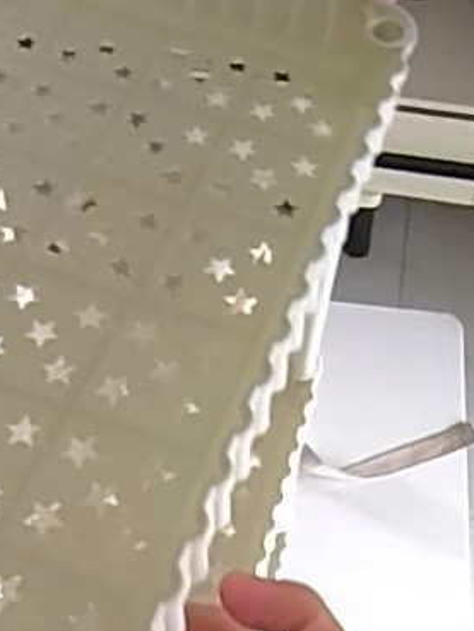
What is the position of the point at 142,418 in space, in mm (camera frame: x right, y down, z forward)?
(-27, 29, 291)

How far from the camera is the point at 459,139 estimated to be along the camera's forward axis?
5.059 ft

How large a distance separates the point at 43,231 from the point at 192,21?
0.115 metres

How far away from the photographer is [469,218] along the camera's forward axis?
5.592 ft

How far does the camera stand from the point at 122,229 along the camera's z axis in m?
0.332

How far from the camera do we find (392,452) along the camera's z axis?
3.588ft

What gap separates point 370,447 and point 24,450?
84.2 centimetres

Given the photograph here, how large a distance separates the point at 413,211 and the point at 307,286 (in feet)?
4.883

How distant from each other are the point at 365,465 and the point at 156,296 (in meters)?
0.808

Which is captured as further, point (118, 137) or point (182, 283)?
point (118, 137)

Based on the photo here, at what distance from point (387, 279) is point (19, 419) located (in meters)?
1.544

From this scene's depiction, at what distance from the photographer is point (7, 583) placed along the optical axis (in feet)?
0.862

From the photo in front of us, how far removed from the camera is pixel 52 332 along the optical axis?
30.9 centimetres

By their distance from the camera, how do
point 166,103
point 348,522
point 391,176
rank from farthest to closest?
point 391,176
point 348,522
point 166,103

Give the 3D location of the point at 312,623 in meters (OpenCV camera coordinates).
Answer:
(0.019, 0.077, 0.257)

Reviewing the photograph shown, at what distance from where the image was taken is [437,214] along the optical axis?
5.638ft

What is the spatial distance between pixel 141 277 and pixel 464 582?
80.7 cm

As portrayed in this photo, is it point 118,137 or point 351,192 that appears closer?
point 351,192

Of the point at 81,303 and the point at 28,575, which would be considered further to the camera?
the point at 81,303

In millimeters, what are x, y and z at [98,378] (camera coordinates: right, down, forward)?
(-42, 19, 299)

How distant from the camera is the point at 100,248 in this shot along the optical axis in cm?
32.7

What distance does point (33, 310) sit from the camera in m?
0.314

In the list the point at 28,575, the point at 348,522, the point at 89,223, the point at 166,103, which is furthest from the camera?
the point at 348,522
